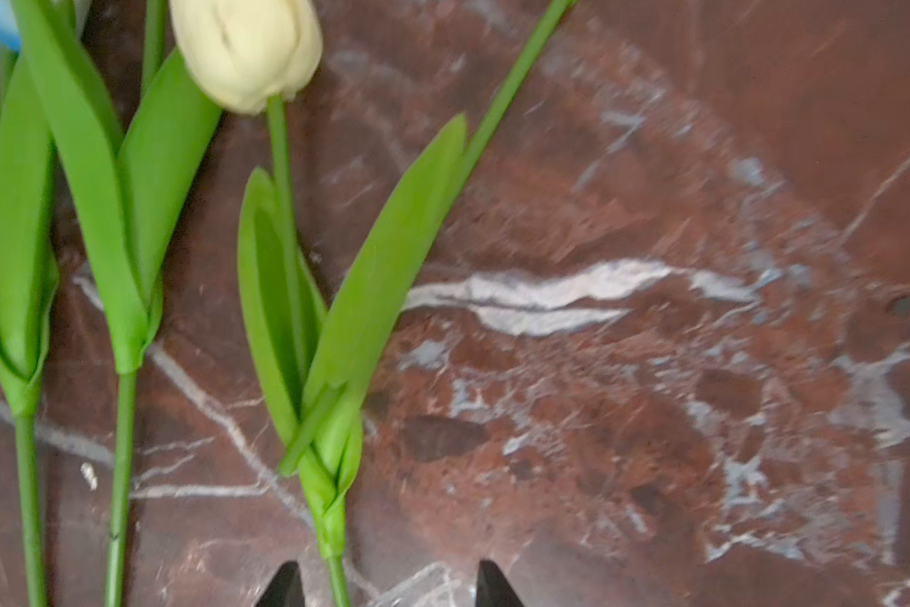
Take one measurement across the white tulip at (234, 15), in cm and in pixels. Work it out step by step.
Actual span: about 3.6 cm
Edge pixels: (174, 27), (312, 1)
Span in the image = sqrt((312 - 174)^2 + (27 - 1)^2) = 140 px
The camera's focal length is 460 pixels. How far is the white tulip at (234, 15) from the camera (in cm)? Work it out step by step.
Depth = focal length * actual span / span in the image = 460 * 3.6 / 140 = 11.8 cm
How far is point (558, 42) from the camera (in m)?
0.138
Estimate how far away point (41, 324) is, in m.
0.147
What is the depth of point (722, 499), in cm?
14.4
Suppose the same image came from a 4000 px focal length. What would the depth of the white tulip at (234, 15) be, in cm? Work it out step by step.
Depth = focal length * actual span / span in the image = 4000 * 3.6 / 140 = 102.9 cm
